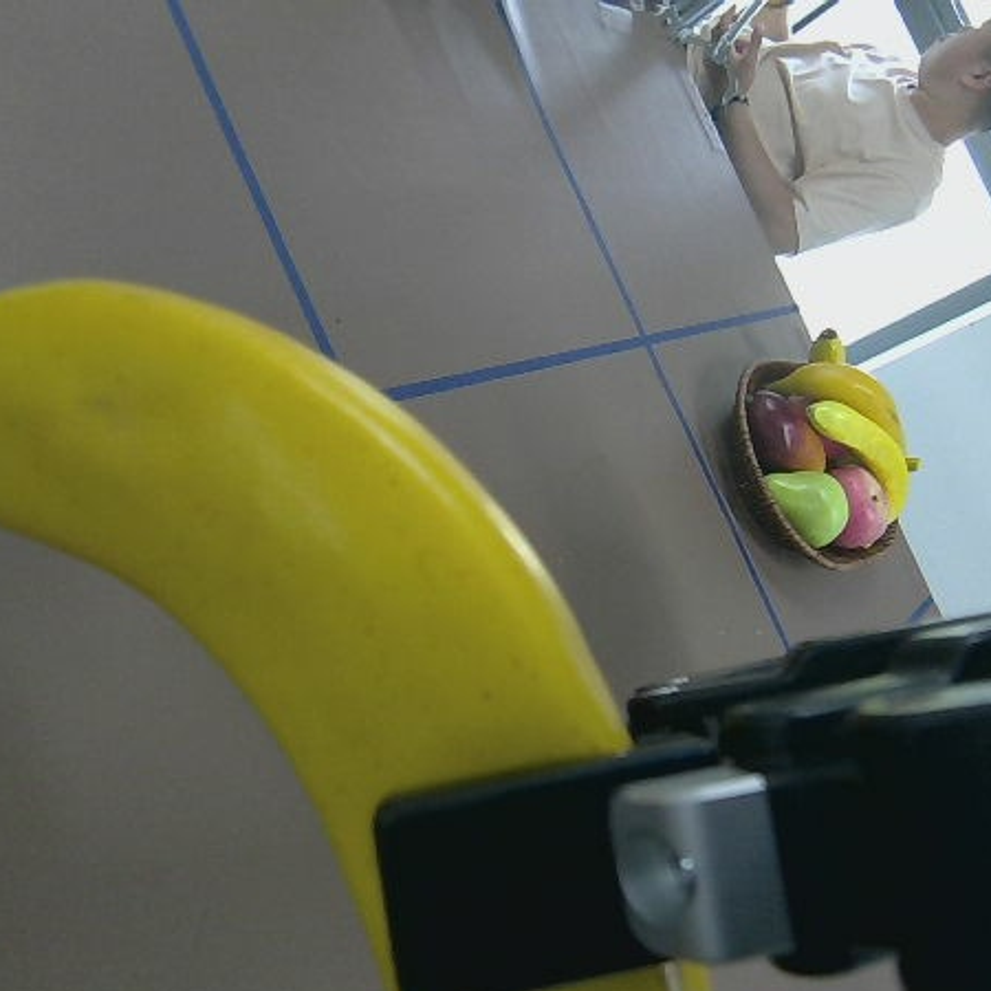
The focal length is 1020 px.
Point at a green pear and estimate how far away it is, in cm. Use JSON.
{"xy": [811, 501], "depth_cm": 96.9}
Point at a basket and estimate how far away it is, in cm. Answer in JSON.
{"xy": [763, 373], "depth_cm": 104.7}
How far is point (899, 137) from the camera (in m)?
1.797
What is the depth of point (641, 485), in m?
0.866
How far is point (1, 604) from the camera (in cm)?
45.7
